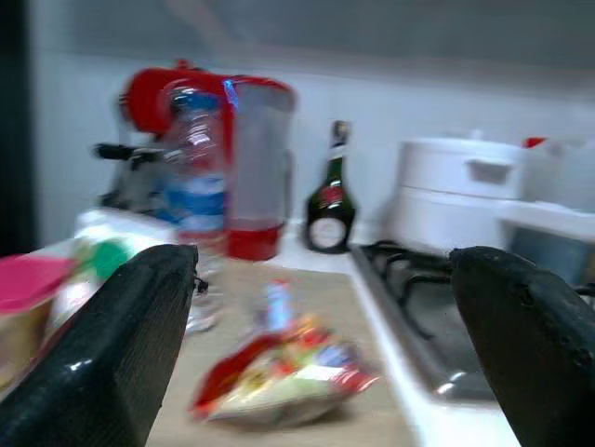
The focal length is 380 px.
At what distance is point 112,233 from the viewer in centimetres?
24.5

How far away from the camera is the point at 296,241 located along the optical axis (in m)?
0.678

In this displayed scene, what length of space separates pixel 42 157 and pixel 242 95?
60.5 cm

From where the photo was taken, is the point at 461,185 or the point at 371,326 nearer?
the point at 371,326

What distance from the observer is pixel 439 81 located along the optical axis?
79.2 cm

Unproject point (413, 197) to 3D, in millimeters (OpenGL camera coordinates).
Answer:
(160, 29, -522)

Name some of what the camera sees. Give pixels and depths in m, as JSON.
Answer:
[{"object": "snack bag", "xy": [283, 373], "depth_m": 0.204}]

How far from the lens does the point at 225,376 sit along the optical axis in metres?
0.212

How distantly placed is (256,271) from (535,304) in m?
0.442

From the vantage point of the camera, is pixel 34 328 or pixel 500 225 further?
pixel 500 225

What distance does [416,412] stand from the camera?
0.844ft

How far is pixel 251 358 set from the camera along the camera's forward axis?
0.216 m

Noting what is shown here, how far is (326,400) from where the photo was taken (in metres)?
0.201

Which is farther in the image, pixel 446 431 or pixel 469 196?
pixel 469 196

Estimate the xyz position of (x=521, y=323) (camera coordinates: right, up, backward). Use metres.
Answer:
(0.043, -0.020, -0.073)

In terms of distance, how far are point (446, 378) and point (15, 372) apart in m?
0.293

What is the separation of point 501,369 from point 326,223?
21.59 inches

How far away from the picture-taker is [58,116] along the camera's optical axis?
0.810m
